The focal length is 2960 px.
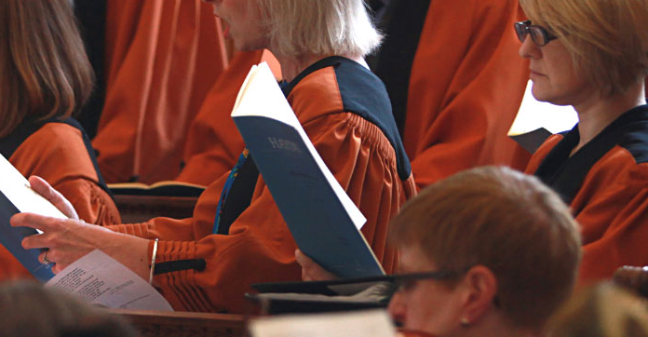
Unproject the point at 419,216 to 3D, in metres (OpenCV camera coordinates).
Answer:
(0.12, 0.06, 3.75)

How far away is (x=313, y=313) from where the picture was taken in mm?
4167

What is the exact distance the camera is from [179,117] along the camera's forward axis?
9.11 metres

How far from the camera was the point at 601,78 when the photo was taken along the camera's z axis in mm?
5131

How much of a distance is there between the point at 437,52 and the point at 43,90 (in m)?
1.82

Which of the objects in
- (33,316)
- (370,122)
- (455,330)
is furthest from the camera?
(370,122)

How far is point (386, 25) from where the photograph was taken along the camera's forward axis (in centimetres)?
845

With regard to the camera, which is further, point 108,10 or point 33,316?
point 108,10

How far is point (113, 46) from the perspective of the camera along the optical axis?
364 inches

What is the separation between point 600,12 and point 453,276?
4.97 ft

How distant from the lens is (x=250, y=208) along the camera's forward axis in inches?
210

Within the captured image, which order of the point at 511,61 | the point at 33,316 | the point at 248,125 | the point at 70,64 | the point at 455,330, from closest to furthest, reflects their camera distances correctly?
the point at 33,316
the point at 455,330
the point at 248,125
the point at 70,64
the point at 511,61

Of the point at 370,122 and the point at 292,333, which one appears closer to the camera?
the point at 292,333

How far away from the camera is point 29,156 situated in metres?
6.48

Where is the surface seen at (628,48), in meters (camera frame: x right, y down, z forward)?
(0.52, -0.21, 5.09)

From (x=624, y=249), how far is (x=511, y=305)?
3.66 feet

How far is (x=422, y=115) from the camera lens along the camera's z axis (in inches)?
322

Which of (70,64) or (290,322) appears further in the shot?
(70,64)

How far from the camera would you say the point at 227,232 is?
5.56 meters

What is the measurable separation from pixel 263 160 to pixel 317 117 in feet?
2.47

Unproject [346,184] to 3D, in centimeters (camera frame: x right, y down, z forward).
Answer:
(4, 3, 518)

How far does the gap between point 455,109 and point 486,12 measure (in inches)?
19.3

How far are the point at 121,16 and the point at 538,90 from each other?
13.5 feet
